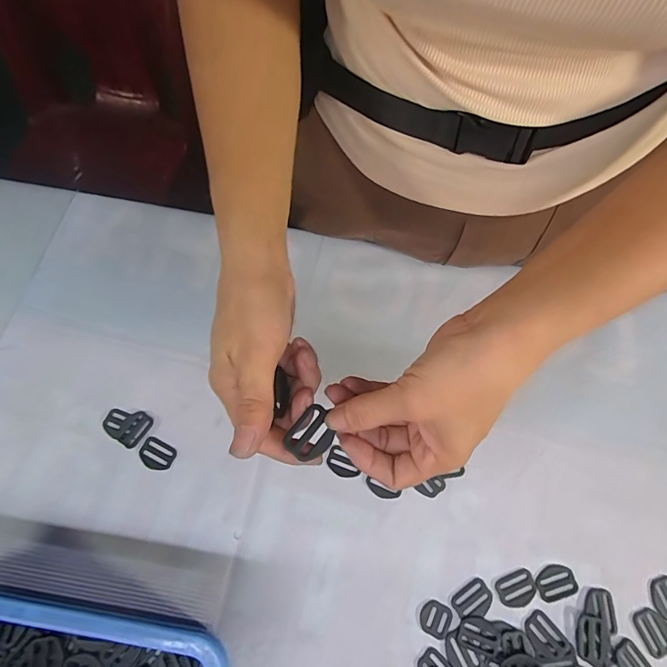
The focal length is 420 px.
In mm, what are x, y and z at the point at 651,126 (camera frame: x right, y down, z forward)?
(228, -149, 300)

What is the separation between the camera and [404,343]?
417 mm

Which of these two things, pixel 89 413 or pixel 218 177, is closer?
pixel 218 177

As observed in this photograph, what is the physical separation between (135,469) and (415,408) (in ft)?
0.939

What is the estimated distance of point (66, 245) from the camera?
44.9 centimetres

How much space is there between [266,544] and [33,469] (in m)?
0.220

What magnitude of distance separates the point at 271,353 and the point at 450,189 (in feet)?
0.616

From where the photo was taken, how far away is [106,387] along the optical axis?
0.402 meters

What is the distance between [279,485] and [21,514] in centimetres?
22.1

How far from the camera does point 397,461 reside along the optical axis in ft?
0.808

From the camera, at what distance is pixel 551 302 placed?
0.207 metres

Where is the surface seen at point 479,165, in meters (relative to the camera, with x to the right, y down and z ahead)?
(0.101, -0.116, 0.289)

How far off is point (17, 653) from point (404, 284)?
448mm

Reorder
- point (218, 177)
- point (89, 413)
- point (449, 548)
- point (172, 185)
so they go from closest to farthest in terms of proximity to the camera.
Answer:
point (218, 177) → point (449, 548) → point (89, 413) → point (172, 185)

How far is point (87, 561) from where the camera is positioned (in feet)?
1.135

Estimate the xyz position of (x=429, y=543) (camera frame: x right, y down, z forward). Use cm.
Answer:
(8.2, 17.9, 35.6)

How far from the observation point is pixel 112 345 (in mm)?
419

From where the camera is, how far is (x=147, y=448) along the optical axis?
1.249ft

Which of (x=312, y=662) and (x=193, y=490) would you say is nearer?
(x=312, y=662)

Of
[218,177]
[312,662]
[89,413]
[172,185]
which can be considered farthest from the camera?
[172,185]

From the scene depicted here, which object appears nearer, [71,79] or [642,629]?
[642,629]

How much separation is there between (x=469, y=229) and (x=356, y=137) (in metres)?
0.116

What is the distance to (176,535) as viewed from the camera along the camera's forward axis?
1.168 feet
